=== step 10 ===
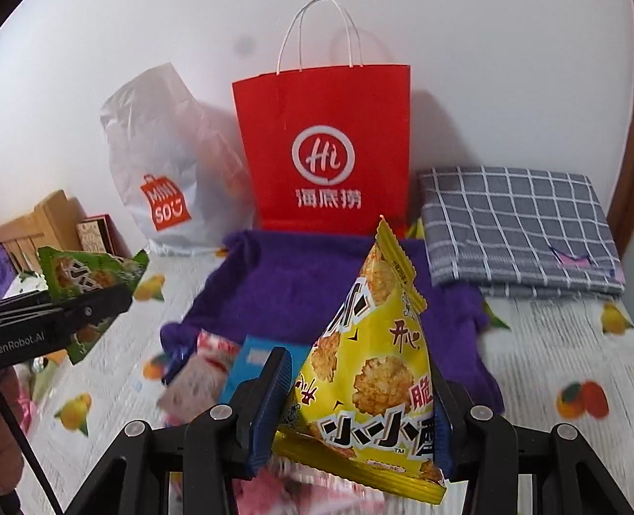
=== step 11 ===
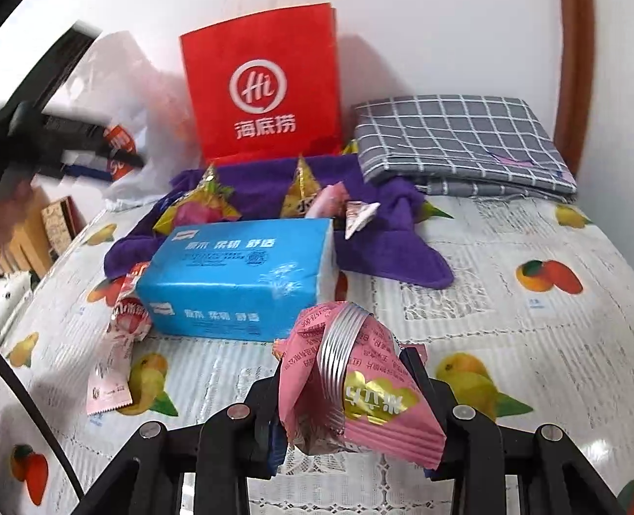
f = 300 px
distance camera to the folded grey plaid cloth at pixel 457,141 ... 39.5 cm
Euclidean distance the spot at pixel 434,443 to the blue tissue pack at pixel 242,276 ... 16.5 cm
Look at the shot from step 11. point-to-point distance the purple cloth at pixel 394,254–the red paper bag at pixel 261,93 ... 31.4 cm
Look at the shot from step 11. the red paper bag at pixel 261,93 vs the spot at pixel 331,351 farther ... the red paper bag at pixel 261,93
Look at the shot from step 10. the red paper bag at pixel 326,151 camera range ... 37.8 cm
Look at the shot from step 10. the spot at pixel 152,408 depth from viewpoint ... 28.0 cm
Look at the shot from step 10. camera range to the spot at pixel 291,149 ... 38.8 cm
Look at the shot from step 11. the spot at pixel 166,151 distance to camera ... 44.1 cm
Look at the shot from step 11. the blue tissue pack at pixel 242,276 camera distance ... 20.0 cm
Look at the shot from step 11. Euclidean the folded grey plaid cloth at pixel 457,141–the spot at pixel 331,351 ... 42.9 cm
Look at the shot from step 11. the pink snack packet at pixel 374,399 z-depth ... 6.8 cm
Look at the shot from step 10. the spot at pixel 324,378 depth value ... 8.5 cm
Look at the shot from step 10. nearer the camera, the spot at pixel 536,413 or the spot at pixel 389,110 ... the spot at pixel 536,413
